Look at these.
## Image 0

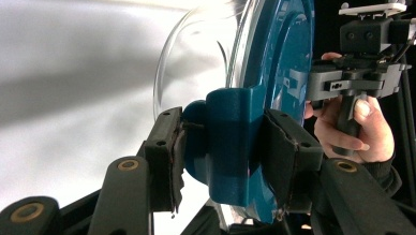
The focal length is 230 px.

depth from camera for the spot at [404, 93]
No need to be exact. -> around 95 cm
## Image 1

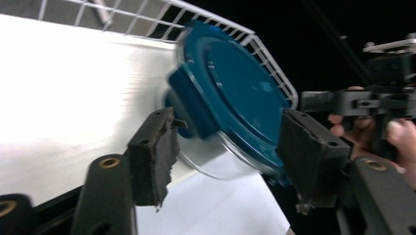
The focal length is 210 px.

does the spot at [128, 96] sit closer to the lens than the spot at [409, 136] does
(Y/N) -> N
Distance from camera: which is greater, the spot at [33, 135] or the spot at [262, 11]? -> the spot at [262, 11]
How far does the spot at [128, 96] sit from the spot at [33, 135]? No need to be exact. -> around 18 cm
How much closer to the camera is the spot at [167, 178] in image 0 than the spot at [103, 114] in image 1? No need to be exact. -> 29 cm
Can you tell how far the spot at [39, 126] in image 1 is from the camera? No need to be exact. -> around 29 cm
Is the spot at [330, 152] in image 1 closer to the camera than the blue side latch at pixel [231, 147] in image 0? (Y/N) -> Y
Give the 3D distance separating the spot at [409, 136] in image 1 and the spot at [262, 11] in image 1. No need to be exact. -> around 100 cm
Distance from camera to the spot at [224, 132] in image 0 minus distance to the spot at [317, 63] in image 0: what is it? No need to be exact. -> around -17 cm
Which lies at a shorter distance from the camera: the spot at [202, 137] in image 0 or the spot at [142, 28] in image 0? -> the spot at [202, 137] in image 0
